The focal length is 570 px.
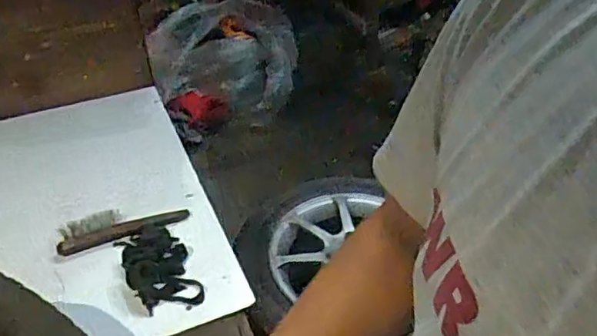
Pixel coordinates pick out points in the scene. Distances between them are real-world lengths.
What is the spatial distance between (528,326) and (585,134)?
7.7 centimetres

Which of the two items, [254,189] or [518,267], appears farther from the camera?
[254,189]

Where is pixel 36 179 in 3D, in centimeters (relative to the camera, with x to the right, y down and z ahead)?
(-48.2, 2.1, 105.5)

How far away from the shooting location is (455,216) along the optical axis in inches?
10.45

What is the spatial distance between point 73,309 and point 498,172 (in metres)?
0.73

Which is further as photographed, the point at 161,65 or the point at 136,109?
the point at 161,65

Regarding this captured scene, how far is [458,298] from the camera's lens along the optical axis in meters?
0.26

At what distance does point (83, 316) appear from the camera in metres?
0.81

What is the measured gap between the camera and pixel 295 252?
1288mm

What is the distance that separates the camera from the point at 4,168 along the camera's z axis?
1.04m

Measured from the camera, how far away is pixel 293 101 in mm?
2098

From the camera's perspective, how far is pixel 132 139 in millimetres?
1132

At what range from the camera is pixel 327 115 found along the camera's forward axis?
2.17 meters

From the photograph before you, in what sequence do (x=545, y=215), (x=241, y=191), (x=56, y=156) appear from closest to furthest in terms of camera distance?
(x=545, y=215), (x=56, y=156), (x=241, y=191)

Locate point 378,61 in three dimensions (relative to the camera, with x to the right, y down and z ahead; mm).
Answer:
(281, -372, 2000)

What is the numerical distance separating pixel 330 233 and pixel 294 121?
0.88 m

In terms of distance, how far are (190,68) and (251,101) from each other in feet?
0.79

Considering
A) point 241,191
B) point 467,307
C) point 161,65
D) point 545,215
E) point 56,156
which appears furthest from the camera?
point 241,191

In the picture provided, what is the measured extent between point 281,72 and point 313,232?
2.849ft

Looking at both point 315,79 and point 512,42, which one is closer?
point 512,42

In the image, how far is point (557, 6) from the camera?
0.24 metres

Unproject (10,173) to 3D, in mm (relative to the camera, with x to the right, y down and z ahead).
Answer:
(-521, 10, 1038)

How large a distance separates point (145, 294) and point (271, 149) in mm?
1362
